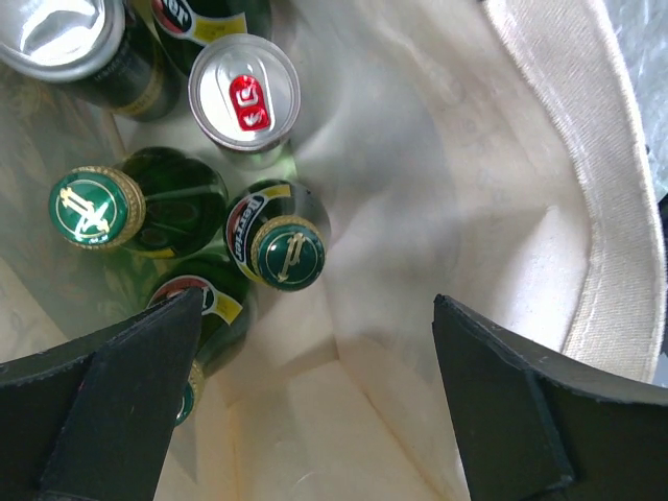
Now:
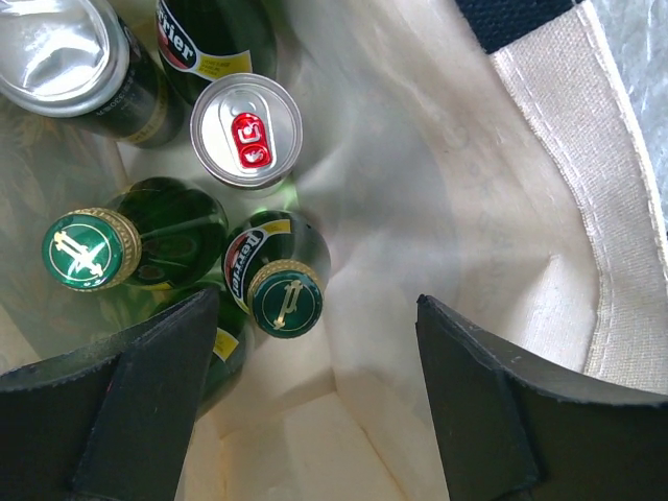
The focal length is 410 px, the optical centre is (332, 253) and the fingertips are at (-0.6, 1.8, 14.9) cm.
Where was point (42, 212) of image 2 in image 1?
[44, 182]
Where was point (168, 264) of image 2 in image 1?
[171, 230]
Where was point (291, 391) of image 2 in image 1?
[294, 361]
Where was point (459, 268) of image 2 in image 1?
[458, 227]
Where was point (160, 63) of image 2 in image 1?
[155, 32]
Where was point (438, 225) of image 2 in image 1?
[437, 186]
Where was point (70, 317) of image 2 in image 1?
[77, 285]
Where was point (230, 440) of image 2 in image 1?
[237, 409]
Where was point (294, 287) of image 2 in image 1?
[297, 240]
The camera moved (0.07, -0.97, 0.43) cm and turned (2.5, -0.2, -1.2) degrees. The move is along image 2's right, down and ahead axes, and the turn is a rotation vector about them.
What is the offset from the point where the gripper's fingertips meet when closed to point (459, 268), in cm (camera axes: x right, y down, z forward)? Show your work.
Match in image 1: (458, 227)
Lens distortion: small
With the camera's turn undone = (458, 227) rotated by (-2.5, 0.2, 1.2) degrees = (460, 248)
Shift in y = 248 - 268 = -20 px
Pixels from centre = 248 - 253 = -5 px
Depth = (focal length · move down - pixels from centre · move ahead) / shift = (410 · (-0.97) - (-5) · 0.43) / (-20) = (-397.7 - (-2.15)) / (-20) = -395.55 / (-20) = 19.8 cm
Right of the camera = (x - centre x) · depth / focal length = (459 - 332) · 19.8 / 410 = 6.1 cm
Down from the camera = (y - centre y) · depth / focal length = (268 - 253) · 19.8 / 410 = 0.7 cm
From the fingertips = (right, down, depth) - fingertips = (6.1, 0.7, 19.8) - (-0.6, 1.8, 14.9) = (6.7, -1.1, 4.9) cm
Between the fingers? no
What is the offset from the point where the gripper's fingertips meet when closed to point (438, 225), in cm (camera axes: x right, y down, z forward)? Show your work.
Match in image 1: (437, 186)
Lens distortion: small
With the camera's turn undone = (437, 186) rotated by (-2.5, 0.2, 1.2) degrees = (439, 206)
Shift in y = 206 - 225 = -19 px
Pixels from centre = 206 - 253 = -47 px
Depth = (focal length · move down - pixels from centre · move ahead) / shift = (410 · (-0.97) - (-47) · 0.43) / (-19) = (-397.7 - (-20.21)) / (-19) = -377.49 / (-19) = 19.9 cm
Right of the camera = (x - centre x) · depth / focal length = (438 - 332) · 19.9 / 410 = 5.1 cm
Down from the camera = (y - centre y) · depth / focal length = (225 - 253) · 19.9 / 410 = -1.4 cm
From the fingertips = (right, down, depth) - fingertips = (5.1, -1.4, 19.9) - (-0.6, 1.8, 14.9) = (5.7, -3.2, 5.0) cm
Between the fingers? no
